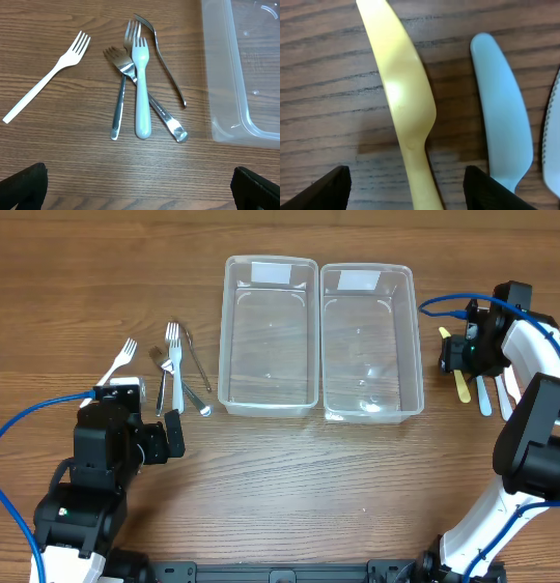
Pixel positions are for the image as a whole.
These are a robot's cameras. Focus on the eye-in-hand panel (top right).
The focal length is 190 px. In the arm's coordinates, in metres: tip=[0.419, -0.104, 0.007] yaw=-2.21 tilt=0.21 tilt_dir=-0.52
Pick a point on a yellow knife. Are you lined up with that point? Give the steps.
Yellow knife: pixel (400, 88)
Spot straight below the gripper: (404, 162)
Gap right in the image ≈ -0.002 m
Gap up in the image ≈ 0.042 m
Image right, in the arm's axes = (cos(yaw), sin(yaw)) = (cos(-2.21), sin(-2.21)) = (-0.597, -0.803)
Image up, in the arm's axes = (-sin(yaw), cos(yaw)) = (0.803, -0.597)
Move = gap right × image right + gap up × image up = -0.002 × (-0.597, -0.803) + 0.042 × (0.803, -0.597) = (0.035, -0.023) m
Goal = tip + move = (0.419, -0.104) + (0.035, -0.023) = (0.454, -0.127) m
Distance to move = √(0.035² + (-0.023)²) = 0.042 m
Lined up (within 0.02 m)? 0.042 ≥ 0.02, so no
